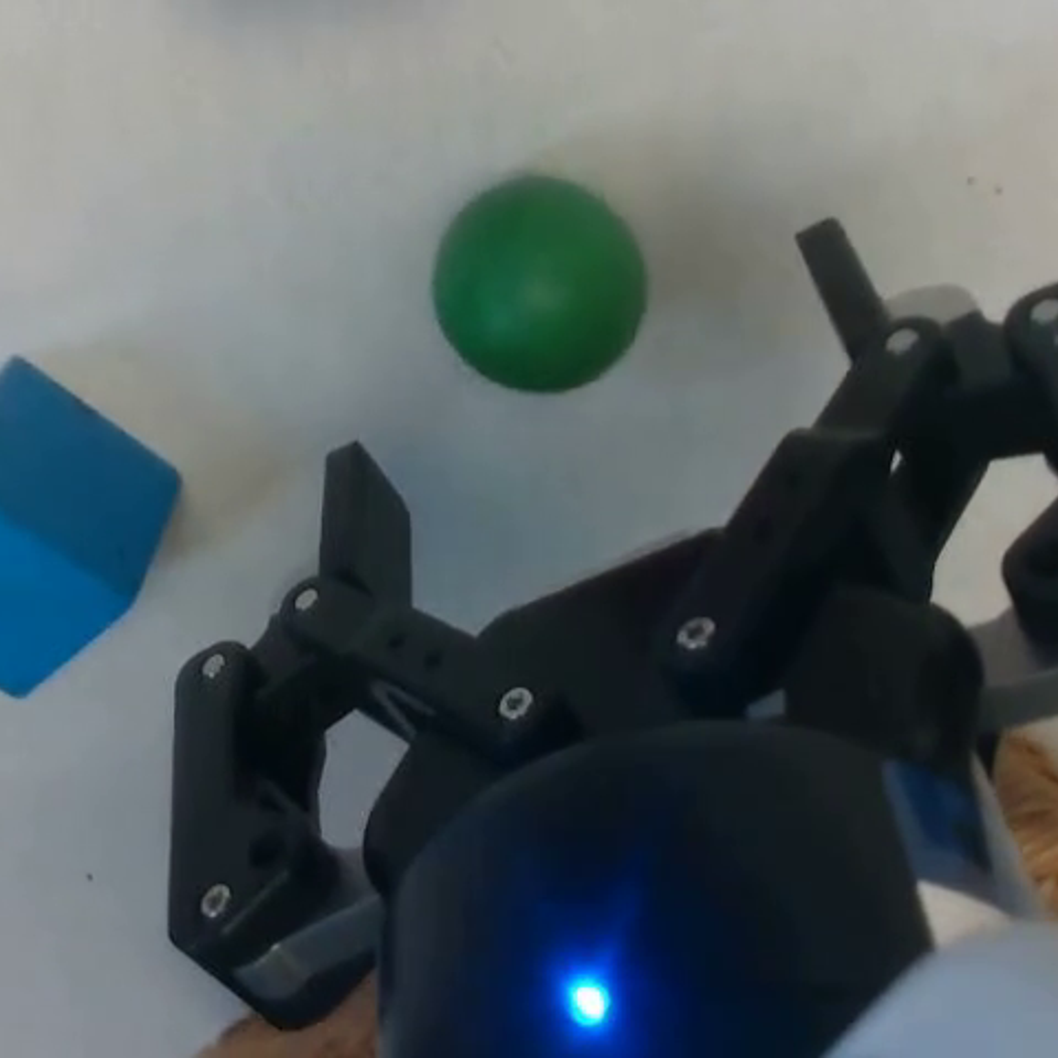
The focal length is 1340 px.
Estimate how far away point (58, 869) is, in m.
0.452
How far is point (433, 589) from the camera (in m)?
0.359
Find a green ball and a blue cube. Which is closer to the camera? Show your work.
Green ball: pixel (541, 283), depth ≈ 25.2 cm
Blue cube: pixel (14, 530), depth ≈ 29.1 cm
Depths: 25.2 < 29.1
Closer to the camera: green ball
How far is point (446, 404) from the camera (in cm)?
32.1
